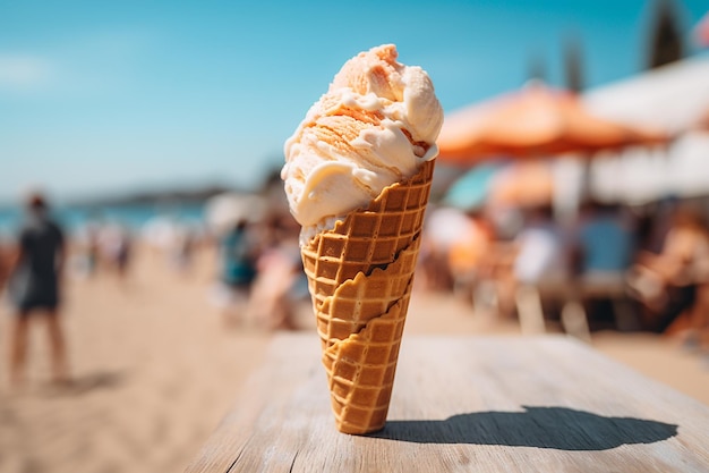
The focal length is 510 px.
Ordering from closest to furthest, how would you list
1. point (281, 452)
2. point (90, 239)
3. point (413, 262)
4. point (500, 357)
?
point (281, 452) → point (413, 262) → point (500, 357) → point (90, 239)

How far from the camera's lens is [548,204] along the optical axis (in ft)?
20.2

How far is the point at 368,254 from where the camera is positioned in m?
1.55

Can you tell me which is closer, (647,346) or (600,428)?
(600,428)

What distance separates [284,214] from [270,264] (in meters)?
1.89

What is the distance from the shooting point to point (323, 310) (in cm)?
163

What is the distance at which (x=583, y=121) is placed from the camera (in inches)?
237

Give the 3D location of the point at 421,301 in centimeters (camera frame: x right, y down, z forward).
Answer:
(113, 108, 849)

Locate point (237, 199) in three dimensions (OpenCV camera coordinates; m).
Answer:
(-6.00, -1.91, 26.00)

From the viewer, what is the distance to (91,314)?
870 centimetres

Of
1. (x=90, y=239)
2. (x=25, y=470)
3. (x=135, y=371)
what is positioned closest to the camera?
(x=25, y=470)

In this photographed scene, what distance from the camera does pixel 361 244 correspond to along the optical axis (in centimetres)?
154

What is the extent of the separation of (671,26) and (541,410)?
97.9 feet

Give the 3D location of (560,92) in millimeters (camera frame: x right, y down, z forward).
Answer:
(2837, -1985, 7012)

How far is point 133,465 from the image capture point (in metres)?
3.20

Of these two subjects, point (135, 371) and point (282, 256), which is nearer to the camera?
point (135, 371)

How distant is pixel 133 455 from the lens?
334 cm

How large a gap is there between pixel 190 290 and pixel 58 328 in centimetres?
665

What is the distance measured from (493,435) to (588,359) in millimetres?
992

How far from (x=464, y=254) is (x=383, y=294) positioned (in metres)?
6.18

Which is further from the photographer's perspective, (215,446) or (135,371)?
(135,371)

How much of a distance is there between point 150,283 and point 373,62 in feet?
43.3

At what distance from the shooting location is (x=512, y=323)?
21.6 ft
